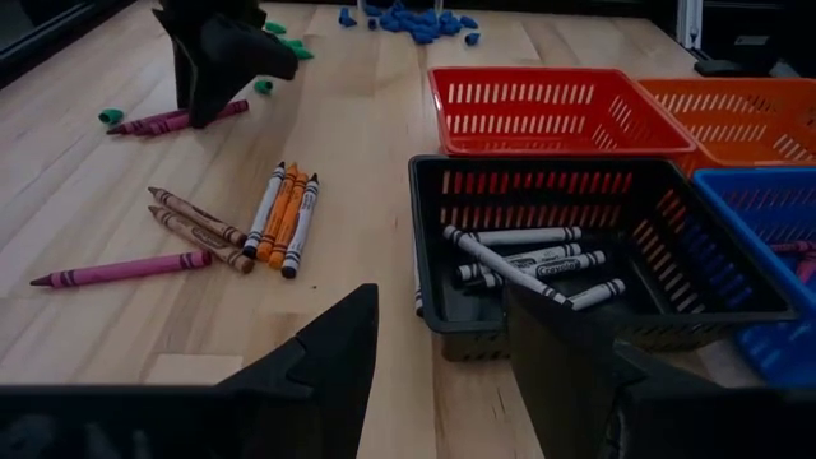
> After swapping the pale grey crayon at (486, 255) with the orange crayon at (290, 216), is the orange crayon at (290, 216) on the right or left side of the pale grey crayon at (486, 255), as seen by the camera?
right
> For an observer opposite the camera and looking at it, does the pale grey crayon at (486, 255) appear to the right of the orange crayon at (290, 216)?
no
